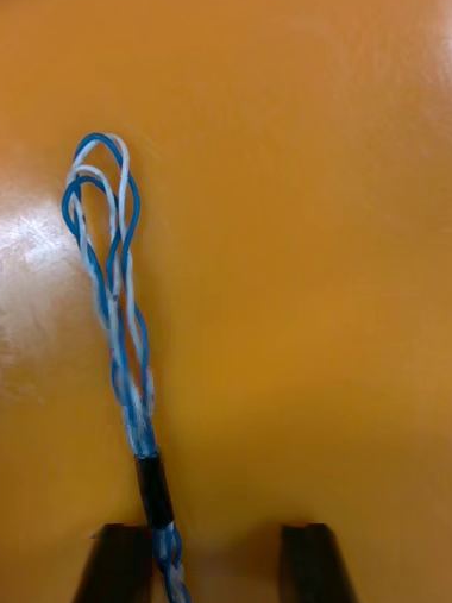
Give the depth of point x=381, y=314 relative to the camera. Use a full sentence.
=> From the lens, point x=381, y=314 is about 9.0 centimeters away.
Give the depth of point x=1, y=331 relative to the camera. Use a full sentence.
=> From the lens, point x=1, y=331 is about 9.4 centimeters away.
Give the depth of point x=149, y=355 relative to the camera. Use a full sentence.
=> From the lens, point x=149, y=355 is about 9.2 centimeters away.
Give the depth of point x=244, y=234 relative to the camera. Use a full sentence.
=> From the lens, point x=244, y=234 is about 8.7 centimeters away.
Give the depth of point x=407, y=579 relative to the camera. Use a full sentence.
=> From the lens, point x=407, y=579 is about 10.3 centimeters away.
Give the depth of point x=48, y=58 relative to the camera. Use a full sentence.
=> From the lens, point x=48, y=58 is about 8.2 centimeters away.
